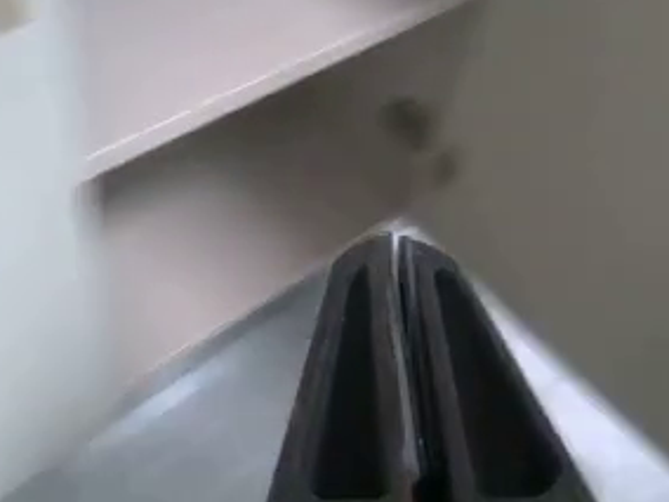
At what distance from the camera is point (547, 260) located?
73.0 cm

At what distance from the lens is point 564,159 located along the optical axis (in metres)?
0.660

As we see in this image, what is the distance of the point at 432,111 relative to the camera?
0.750 meters

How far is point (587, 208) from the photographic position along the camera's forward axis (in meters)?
0.669

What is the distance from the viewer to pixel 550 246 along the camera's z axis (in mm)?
720

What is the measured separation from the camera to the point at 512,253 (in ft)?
2.490

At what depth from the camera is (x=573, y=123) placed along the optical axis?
0.638m

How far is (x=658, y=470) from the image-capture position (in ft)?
2.423
